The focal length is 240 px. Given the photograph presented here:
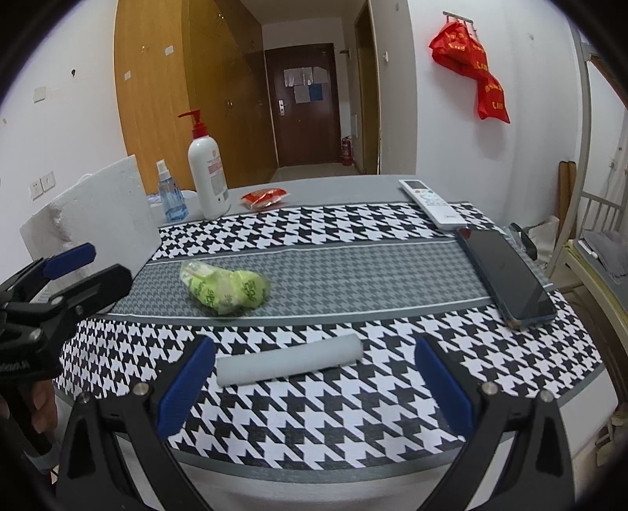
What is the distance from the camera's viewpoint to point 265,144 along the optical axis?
287.8 centimetres

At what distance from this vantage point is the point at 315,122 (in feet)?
10.63

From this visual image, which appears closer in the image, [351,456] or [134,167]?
[351,456]

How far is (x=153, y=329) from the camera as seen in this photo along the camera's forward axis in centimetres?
20.0

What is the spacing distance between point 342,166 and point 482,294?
3.60 m

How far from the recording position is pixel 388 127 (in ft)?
4.99

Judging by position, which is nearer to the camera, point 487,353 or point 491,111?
point 487,353

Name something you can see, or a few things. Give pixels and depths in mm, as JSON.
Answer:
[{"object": "green packet", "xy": [224, 290], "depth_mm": 195}, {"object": "red packet", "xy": [263, 197], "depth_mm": 386}, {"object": "dark phone", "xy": [506, 275], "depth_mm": 198}, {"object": "table", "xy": [333, 185], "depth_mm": 470}, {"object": "blue spray bottle", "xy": [170, 197], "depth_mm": 397}, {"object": "white pump bottle", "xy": [208, 172], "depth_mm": 348}]

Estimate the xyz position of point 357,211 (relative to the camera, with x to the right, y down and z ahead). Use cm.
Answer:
(6.7, -8.7, 36.3)

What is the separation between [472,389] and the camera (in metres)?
0.06

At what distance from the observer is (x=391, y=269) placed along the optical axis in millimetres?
244

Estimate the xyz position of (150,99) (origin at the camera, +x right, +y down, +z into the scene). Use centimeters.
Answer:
(-103.2, -105.6, 95.8)

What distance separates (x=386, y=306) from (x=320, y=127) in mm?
3787

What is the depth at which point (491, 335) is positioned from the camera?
0.526 ft

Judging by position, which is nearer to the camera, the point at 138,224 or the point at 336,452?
the point at 336,452

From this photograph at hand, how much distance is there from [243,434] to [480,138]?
1.60 meters

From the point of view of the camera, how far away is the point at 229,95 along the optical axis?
159.7cm

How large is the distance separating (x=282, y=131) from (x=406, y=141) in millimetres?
2716
